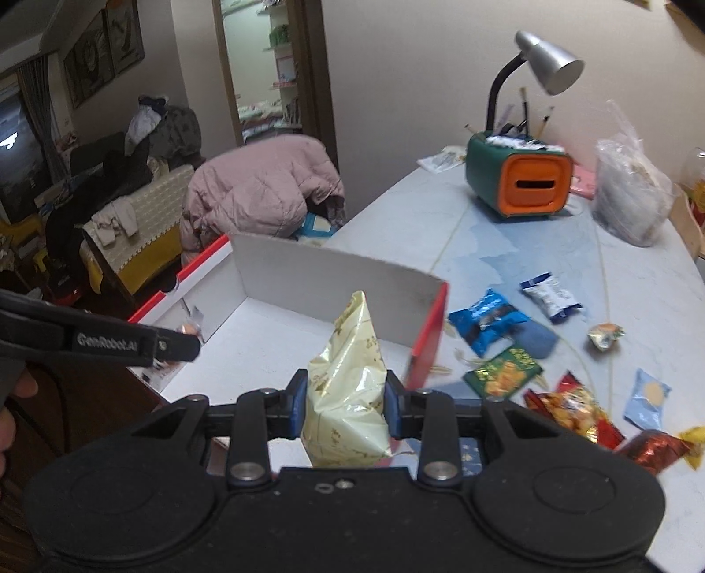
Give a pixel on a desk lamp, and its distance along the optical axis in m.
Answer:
(547, 62), 0.473 m

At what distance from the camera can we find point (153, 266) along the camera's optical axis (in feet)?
5.160

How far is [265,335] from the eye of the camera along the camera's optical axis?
0.405 meters

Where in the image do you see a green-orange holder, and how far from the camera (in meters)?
(518, 181), 0.513 meters

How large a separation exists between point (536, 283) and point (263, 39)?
3572 millimetres

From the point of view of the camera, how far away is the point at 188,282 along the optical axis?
1.140ft

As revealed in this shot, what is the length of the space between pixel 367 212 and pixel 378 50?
29.21 inches

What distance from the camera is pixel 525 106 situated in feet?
1.563

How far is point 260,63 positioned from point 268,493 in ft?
12.728

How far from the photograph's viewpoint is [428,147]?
1044 mm

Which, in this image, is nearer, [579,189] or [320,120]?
[579,189]

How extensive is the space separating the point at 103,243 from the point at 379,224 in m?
1.399

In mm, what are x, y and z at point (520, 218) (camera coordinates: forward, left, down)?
(576, -347, -163)

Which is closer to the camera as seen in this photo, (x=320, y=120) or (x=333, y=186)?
(x=333, y=186)

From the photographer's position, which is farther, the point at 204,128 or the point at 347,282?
the point at 204,128

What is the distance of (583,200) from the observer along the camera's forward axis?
635 mm

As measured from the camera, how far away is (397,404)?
101 mm

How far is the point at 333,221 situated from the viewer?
1.192 m

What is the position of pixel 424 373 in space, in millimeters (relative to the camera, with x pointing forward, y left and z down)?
(307, -76, 71)

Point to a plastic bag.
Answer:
(630, 199)

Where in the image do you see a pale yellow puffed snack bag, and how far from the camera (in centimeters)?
(348,397), 11.9 centimeters
